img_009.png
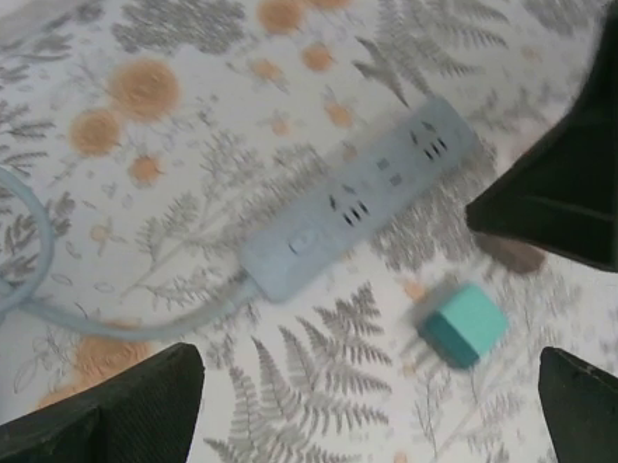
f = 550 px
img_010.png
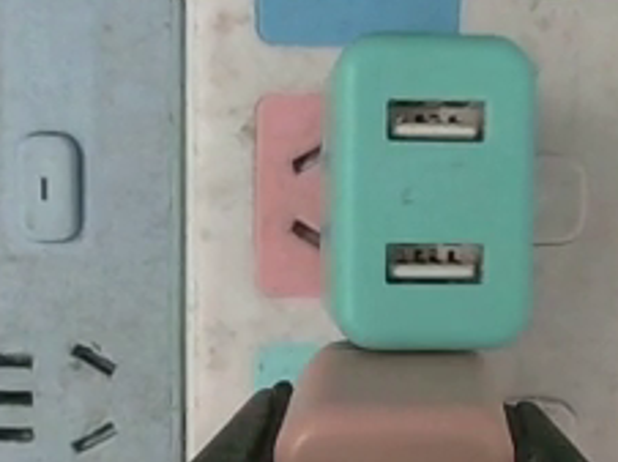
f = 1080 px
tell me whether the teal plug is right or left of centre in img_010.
Right
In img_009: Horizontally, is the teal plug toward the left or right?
Right
